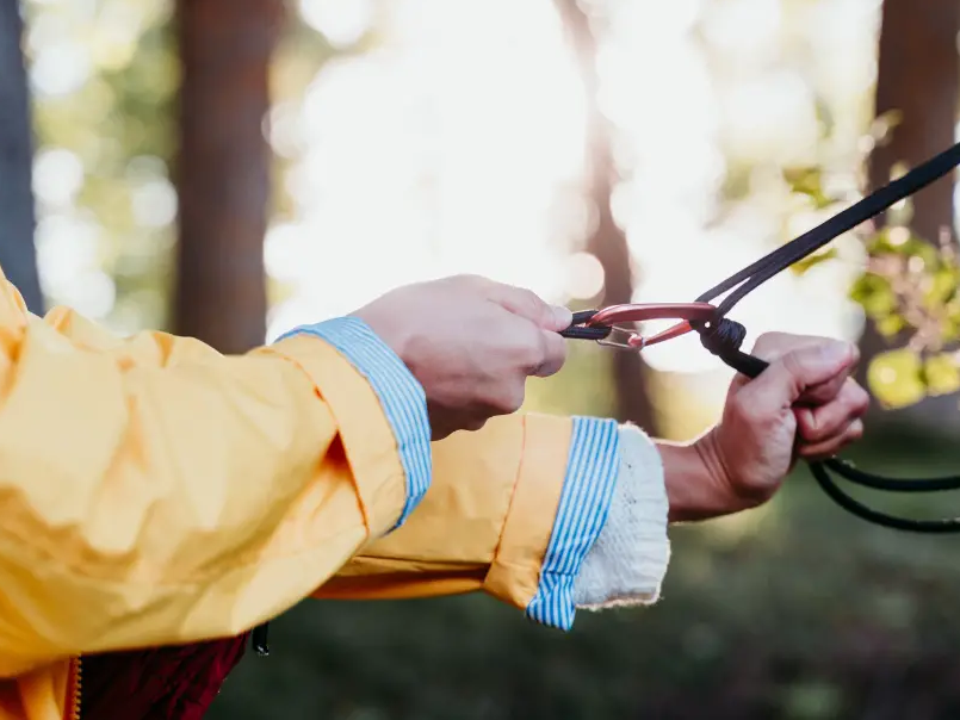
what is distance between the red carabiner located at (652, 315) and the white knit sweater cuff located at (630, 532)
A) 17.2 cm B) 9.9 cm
A
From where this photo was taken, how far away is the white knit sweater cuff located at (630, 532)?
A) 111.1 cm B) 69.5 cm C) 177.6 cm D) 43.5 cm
A
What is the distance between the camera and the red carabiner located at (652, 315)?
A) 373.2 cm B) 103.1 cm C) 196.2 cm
B
